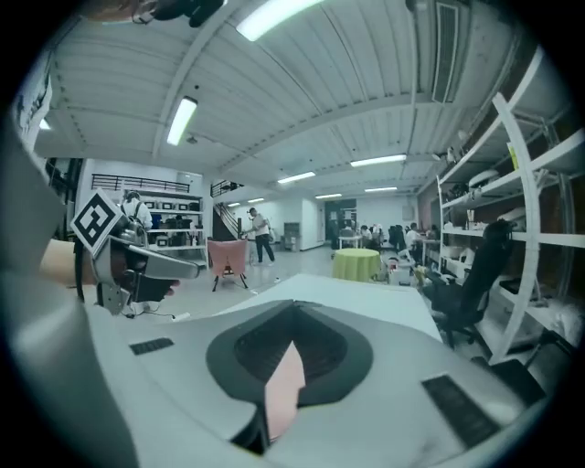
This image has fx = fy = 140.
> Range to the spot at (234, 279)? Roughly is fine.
It's 107in away.
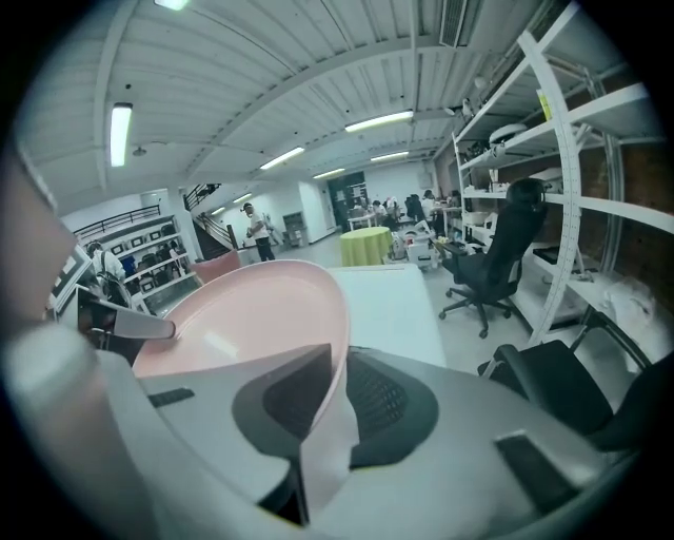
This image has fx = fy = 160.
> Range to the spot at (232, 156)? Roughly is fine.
It's 112in away.
